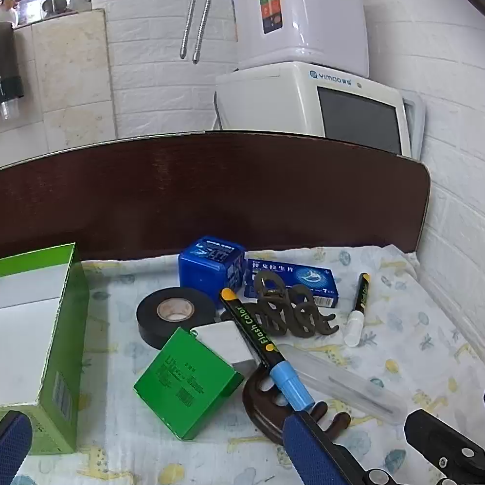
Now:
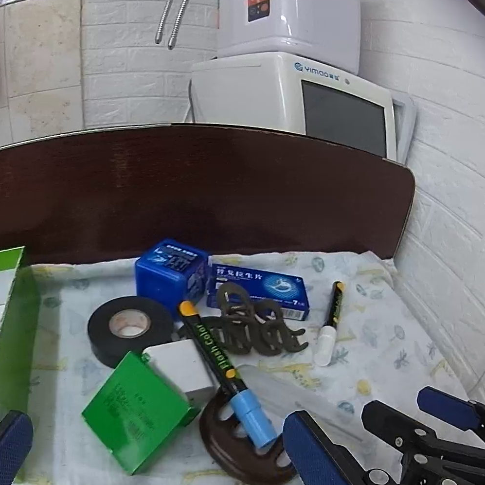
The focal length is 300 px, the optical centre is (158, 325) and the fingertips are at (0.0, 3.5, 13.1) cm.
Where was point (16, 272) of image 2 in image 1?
[69, 266]
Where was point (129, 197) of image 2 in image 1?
[171, 198]
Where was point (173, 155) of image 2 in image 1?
[209, 159]
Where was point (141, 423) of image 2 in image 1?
[191, 389]
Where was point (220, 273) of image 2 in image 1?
[255, 266]
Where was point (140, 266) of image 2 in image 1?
[183, 259]
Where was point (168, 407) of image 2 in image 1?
[216, 375]
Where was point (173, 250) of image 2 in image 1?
[212, 244]
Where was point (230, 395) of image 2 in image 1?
[270, 367]
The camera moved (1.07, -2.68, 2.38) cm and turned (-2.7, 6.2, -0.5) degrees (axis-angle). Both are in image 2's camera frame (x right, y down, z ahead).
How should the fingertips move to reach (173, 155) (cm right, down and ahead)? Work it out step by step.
Match in image 1: (209, 159)
Lens distortion: too large to triangulate
Estimated depth ≈ 24.7 cm
Right of the camera ≈ 1.4 cm
Down from the camera ≈ -15.9 cm
Offset = (right, down, depth) - fingertips = (1.4, -15.9, 24.7) - (0.0, 3.5, 13.1) = (1.4, -19.4, 11.6) cm
If I closed now, would that point be between the fingertips? no
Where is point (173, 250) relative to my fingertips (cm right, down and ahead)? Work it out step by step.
Match in image 1: (212, 244)
Lens distortion: too large to triangulate
Estimated depth ≈ 27.8 cm
Right of the camera ≈ 1.4 cm
Down from the camera ≈ -7.1 cm
Offset = (right, down, depth) - fingertips = (1.4, -7.1, 27.8) - (0.0, 3.5, 13.1) = (1.4, -10.6, 14.7) cm
If I closed now, would that point be between the fingertips? no
